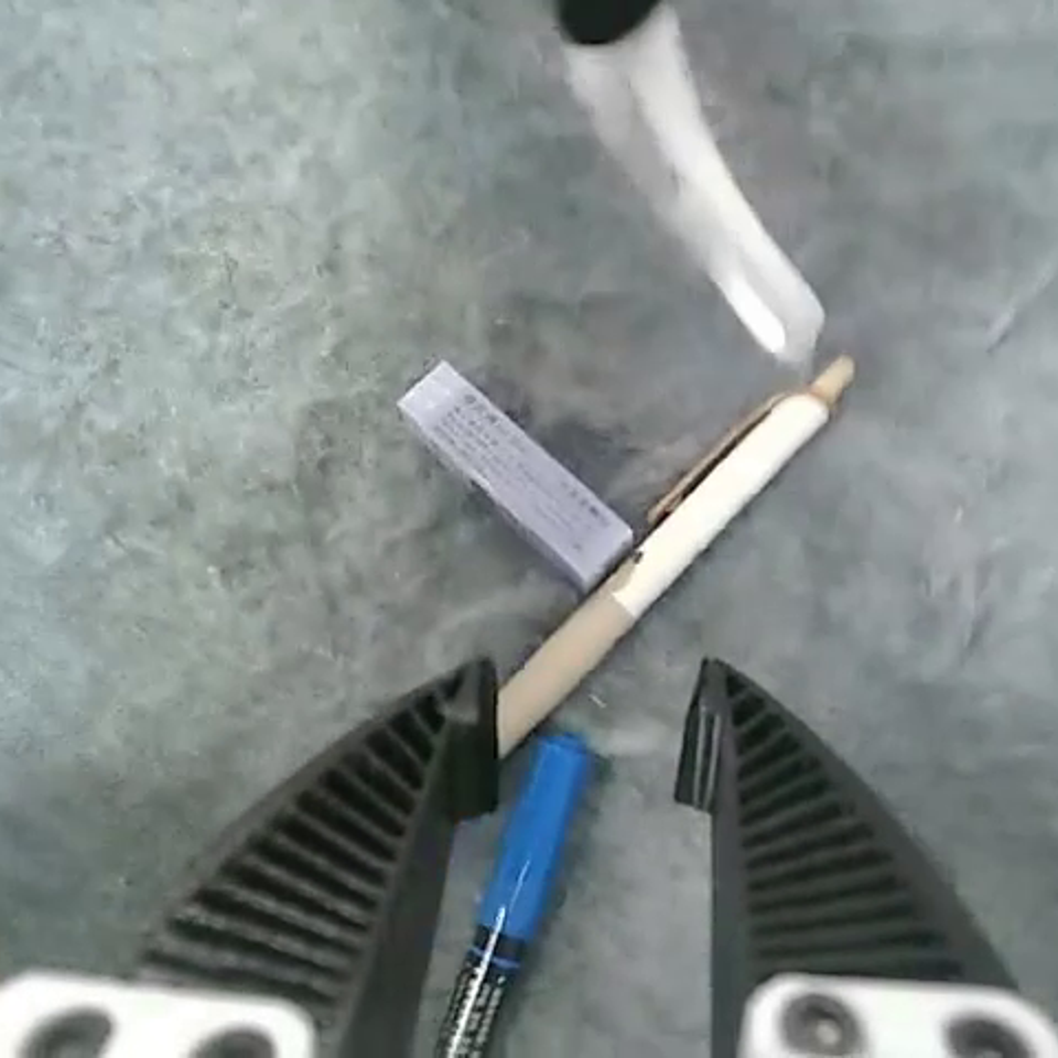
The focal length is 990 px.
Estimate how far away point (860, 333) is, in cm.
23.3
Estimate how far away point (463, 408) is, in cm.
22.2
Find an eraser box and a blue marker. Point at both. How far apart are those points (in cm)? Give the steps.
Eraser box: pixel (510, 474), depth ~ 21.6 cm
Blue marker: pixel (514, 871), depth ~ 19.8 cm
Gap in the image plane ~ 8.0 cm
Depth gap = 21.6 - 19.8 = 1.8 cm
Distance = sqrt(gap in the image plane**2 + depth gap**2) = sqrt(8.0**2 + 1.8**2) = 8.2 cm
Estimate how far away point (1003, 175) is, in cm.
24.2
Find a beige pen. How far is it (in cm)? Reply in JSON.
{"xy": [673, 552], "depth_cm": 21.4}
